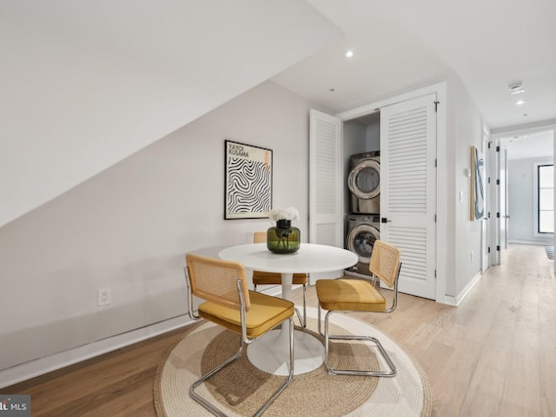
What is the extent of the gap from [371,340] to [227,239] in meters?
1.47

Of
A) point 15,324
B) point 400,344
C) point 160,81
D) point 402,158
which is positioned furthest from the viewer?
point 402,158

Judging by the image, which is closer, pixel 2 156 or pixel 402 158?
pixel 2 156

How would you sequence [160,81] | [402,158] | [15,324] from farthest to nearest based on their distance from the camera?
1. [402,158]
2. [15,324]
3. [160,81]

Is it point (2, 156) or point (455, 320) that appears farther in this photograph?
point (455, 320)

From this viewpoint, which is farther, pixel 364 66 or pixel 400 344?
pixel 364 66

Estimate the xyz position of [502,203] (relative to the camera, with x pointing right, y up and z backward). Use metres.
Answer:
(4.31, 0.09, -5.10)

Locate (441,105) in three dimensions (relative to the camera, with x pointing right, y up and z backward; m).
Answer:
(1.70, 1.07, -2.75)

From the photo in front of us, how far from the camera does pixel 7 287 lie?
1478 mm

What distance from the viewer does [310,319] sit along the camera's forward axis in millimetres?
2306

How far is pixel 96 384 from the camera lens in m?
1.49

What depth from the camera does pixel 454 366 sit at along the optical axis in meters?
1.66

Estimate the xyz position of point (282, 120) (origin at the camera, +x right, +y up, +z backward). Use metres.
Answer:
(0.06, 1.01, -3.02)

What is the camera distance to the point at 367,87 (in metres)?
3.05

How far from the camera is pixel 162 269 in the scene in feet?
6.91

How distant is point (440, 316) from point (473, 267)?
1513mm

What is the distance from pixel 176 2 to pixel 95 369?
82.6 inches

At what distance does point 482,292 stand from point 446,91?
2.35 metres

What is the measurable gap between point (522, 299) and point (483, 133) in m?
2.41

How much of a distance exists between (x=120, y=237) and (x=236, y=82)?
4.42ft

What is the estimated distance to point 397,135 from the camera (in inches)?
121

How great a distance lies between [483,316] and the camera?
2.44m

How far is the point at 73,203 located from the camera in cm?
168
